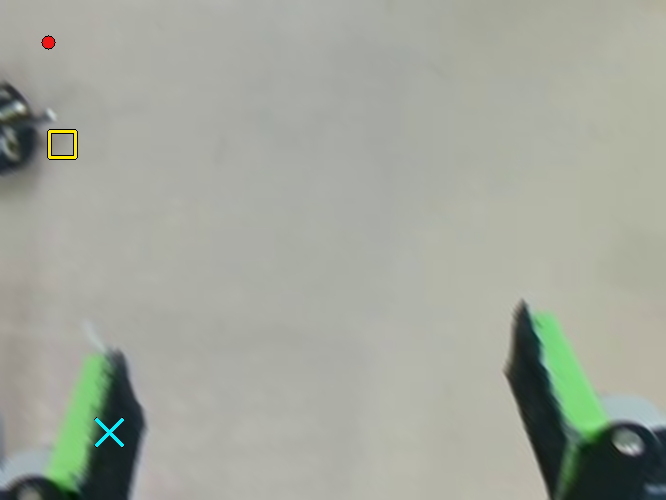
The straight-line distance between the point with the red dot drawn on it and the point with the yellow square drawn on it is 5 centimetres.
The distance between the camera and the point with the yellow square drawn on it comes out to 28 centimetres.
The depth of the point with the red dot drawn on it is 28 centimetres.
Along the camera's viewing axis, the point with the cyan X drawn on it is 11 centimetres out.
